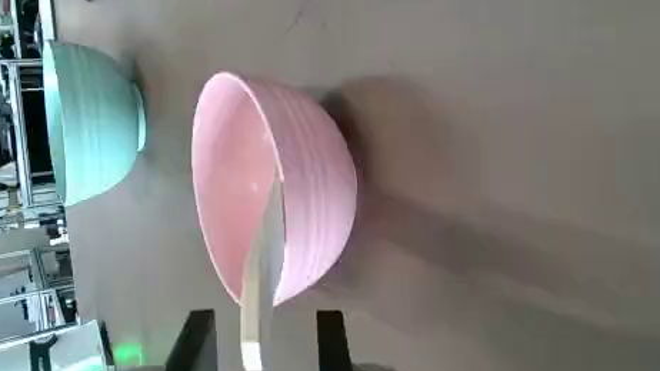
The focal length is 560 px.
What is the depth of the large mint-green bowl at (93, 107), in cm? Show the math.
True span ≈ 16.6 cm
Edge pixels: (88, 47), (103, 192)
Apparent span = √((103 − 88)² + (192 − 47)²) = 146 px
Depth = focal length × true span / apparent span = 560 × 16.6 / 146 = 63.7 cm
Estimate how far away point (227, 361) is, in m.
0.494
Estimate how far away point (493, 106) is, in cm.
19.8
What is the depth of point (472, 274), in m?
0.215
